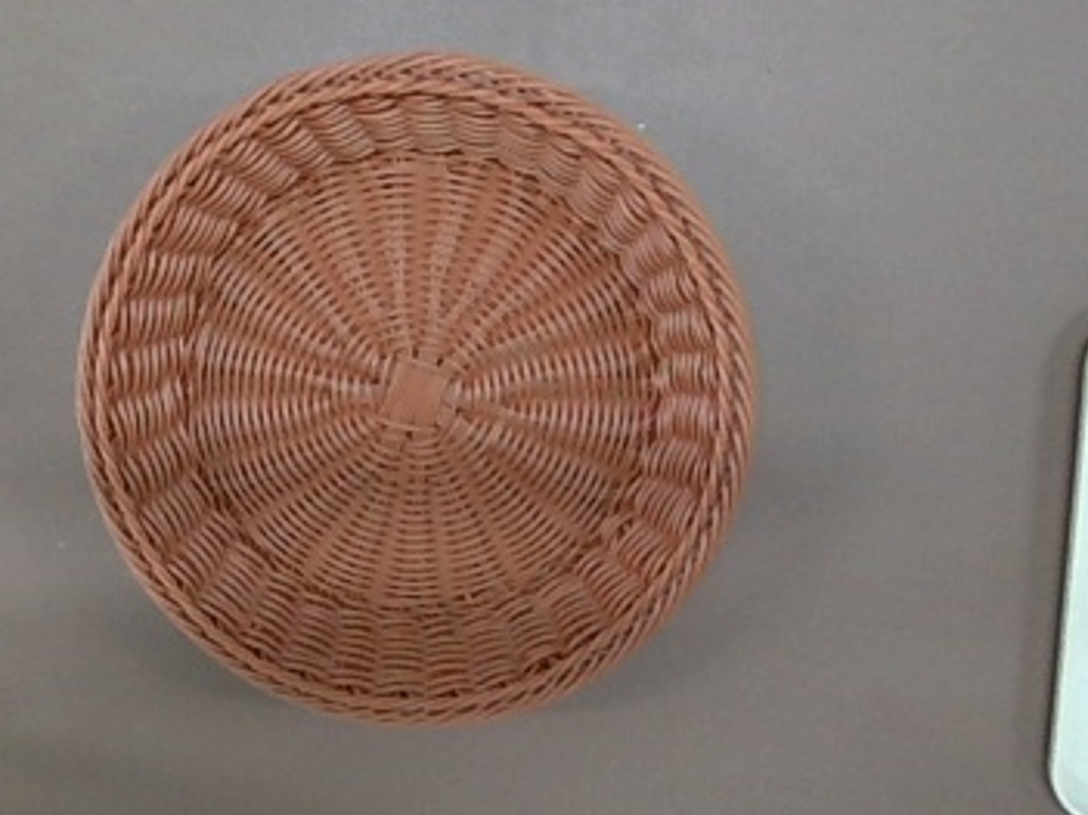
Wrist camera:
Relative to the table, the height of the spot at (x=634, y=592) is 41 mm.
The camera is 570 mm above the table.
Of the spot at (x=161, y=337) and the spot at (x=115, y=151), the spot at (x=115, y=151) is lower.
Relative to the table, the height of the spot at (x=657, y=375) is 20 mm.
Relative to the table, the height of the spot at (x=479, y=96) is 54 mm.
